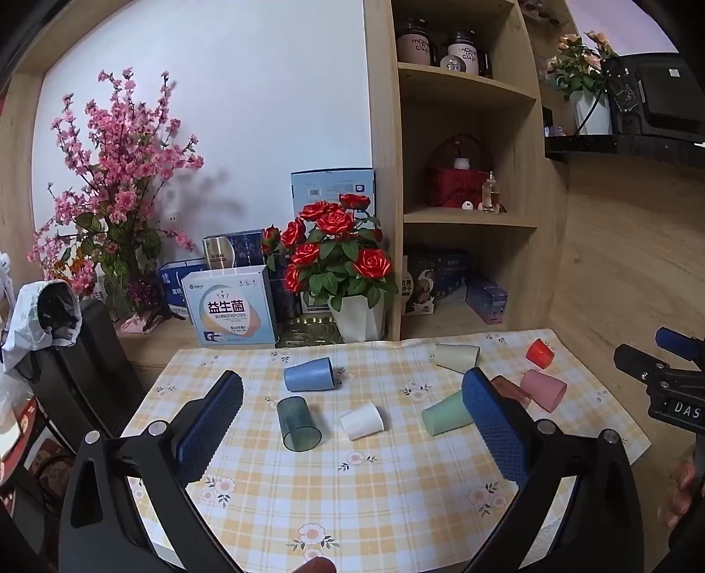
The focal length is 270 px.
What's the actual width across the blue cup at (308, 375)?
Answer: For the blue cup at (308, 375), the width is 7 cm.
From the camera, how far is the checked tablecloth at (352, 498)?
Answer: In camera coordinates, the checked tablecloth has a depth of 34 cm.
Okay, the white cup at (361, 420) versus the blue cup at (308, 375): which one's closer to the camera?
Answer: Between the white cup at (361, 420) and the blue cup at (308, 375), the lens is nearest to the white cup.
